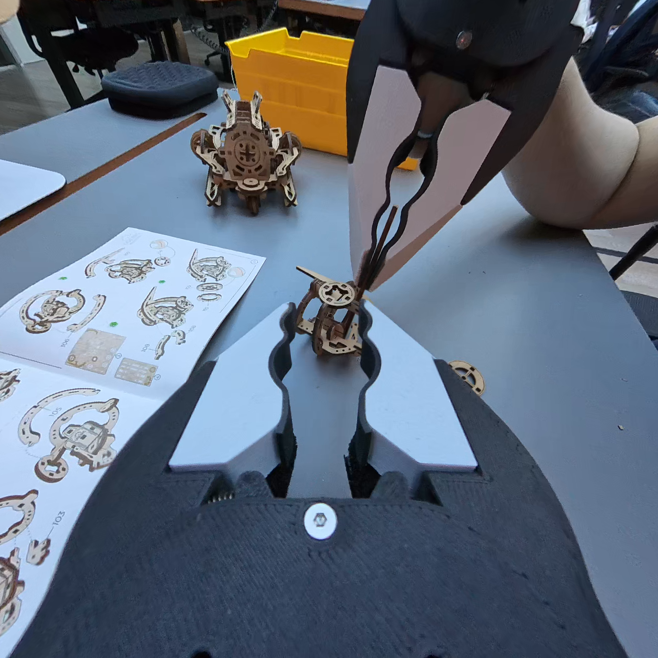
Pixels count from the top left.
Now determine: pixel <45, 378> or pixel <536, 57>, which is farther from the camera?
pixel <45, 378>
Work out how far pixel <63, 505> is from the camera's viewpoint. Answer in millimetres. Just the number.
129
What's the camera depth reading for pixel <521, 475>, in millimetres? Just the number.
61
If you stretched a string from pixel <521, 475> straight to pixel <463, 388>, how long would it be, in millimetres? Just the number.
26
Range to pixel <100, 337>, in millimetres? Just the number.
182
Say which is nearer to the lens: pixel <463, 388> or pixel <331, 479>.
pixel <463, 388>
What's the 3D distance pixel <100, 337> to pixel <331, 479>, in millimetres? Just the number.
174
